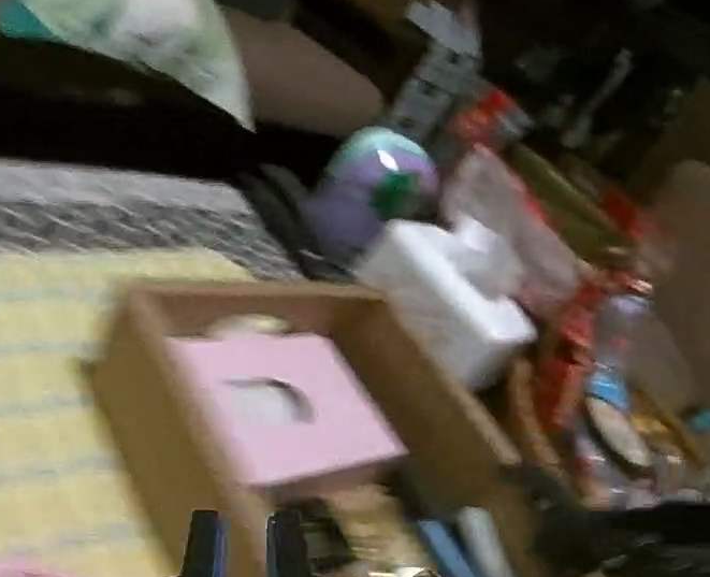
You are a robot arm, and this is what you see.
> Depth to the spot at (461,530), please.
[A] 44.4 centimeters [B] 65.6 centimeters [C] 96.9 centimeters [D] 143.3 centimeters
[A] 44.4 centimeters
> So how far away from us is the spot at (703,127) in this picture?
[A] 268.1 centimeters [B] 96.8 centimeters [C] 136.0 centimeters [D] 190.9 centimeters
[D] 190.9 centimeters
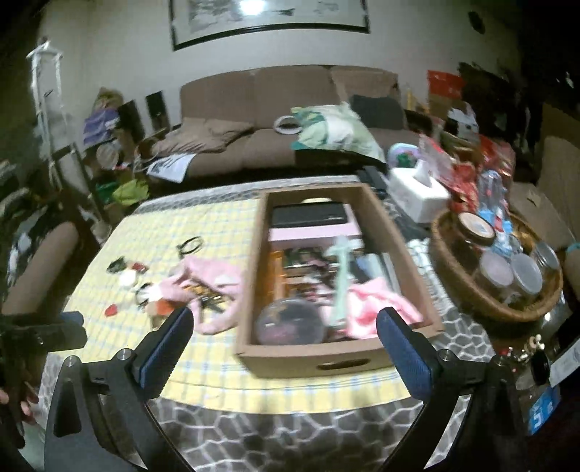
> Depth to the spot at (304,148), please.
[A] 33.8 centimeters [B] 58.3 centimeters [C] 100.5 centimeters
[C] 100.5 centimeters
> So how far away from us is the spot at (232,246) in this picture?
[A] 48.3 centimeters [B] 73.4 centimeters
[A] 48.3 centimeters
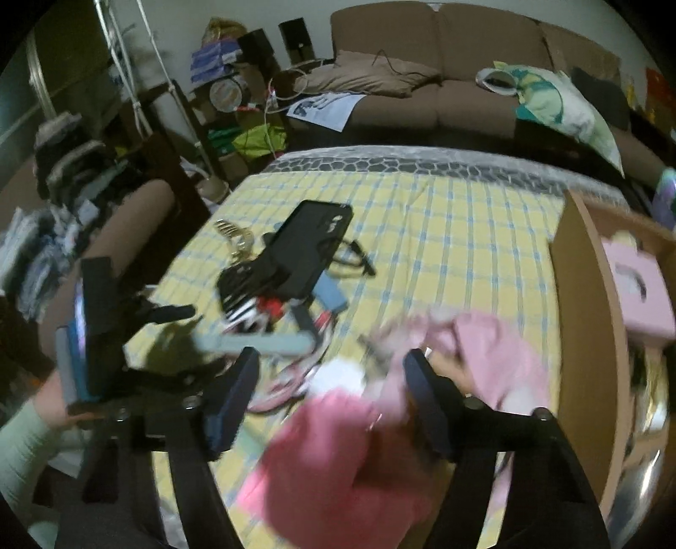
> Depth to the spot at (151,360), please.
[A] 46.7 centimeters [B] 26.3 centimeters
[B] 26.3 centimeters
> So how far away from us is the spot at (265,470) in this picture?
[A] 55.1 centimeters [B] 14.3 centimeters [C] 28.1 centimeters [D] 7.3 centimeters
[B] 14.3 centimeters
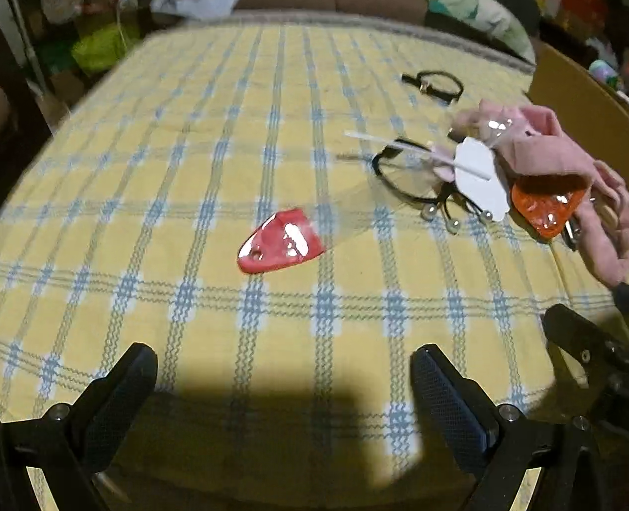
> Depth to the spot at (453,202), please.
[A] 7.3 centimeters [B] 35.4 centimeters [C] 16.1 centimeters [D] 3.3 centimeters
[C] 16.1 centimeters
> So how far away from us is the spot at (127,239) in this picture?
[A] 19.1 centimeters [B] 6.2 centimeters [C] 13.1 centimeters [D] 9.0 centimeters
[C] 13.1 centimeters
